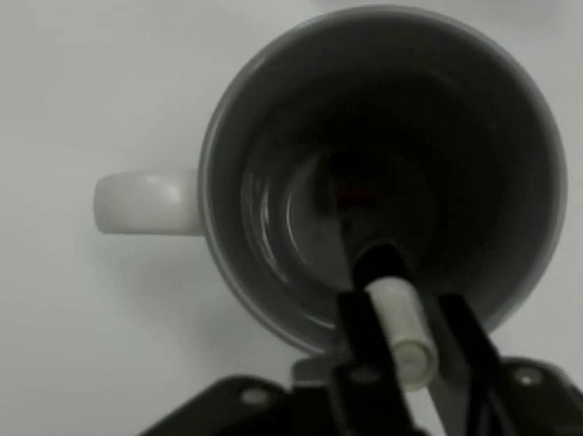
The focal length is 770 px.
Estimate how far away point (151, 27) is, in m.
0.312
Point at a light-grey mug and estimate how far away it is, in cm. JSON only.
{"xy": [382, 79], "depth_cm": 19.9}
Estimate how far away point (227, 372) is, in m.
0.312
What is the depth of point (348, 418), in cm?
11.3
